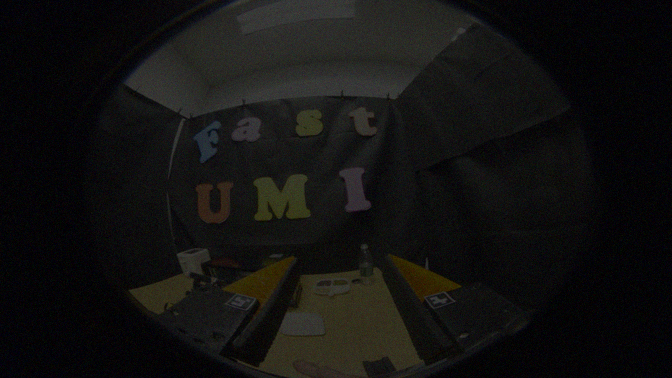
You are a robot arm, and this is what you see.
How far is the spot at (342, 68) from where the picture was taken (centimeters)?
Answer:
143.4 centimeters from the camera.
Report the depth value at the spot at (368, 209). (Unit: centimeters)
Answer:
104.1 centimeters or so.
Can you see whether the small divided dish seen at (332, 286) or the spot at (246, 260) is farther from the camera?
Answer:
The small divided dish seen at (332, 286) is more distant.
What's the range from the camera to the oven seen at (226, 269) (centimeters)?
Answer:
About 47.8 centimeters from the camera.
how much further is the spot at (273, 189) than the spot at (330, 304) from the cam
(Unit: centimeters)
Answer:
About 54.5 centimeters further away.
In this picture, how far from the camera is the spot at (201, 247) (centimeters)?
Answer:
That's 85.5 centimeters.
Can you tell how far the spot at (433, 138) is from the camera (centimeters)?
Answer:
It's 85.6 centimeters away.
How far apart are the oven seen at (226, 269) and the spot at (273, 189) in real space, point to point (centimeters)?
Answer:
The distance is about 65.7 centimeters.
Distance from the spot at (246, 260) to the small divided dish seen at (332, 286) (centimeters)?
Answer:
approx 38.6 centimeters
